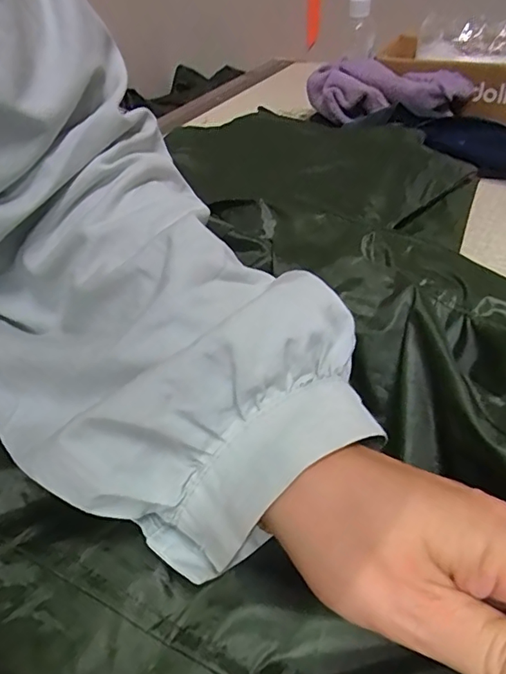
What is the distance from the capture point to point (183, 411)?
169mm

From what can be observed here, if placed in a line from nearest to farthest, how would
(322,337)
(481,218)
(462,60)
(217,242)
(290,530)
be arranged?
1. (290,530)
2. (322,337)
3. (217,242)
4. (481,218)
5. (462,60)

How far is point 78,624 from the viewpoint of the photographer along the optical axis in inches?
7.51

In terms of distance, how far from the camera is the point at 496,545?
0.469ft

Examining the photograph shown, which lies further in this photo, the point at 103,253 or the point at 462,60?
the point at 462,60

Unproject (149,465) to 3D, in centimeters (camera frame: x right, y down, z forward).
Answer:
(-3.7, 4.6, 17.8)

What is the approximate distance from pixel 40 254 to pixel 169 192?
71 millimetres

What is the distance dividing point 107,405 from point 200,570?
0.073m

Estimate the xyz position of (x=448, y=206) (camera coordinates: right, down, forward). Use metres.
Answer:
(0.152, -0.101, 0.390)

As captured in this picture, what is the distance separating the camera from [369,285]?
0.850 feet

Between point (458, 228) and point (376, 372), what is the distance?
191mm

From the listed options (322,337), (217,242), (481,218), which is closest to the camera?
(322,337)

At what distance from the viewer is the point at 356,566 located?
14.8 cm

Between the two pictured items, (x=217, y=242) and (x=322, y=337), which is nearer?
(x=322, y=337)

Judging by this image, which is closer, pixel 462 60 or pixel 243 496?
pixel 243 496

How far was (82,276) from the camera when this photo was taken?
0.760 feet

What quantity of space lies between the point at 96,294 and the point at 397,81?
1.317ft

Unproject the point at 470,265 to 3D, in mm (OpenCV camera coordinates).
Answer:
(119, -39, 276)

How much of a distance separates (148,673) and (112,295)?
0.486ft

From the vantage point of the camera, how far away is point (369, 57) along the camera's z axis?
51.9 cm

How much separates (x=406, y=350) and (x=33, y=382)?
0.552 feet

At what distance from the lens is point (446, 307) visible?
9.79 inches

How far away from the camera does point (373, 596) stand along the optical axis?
0.481ft
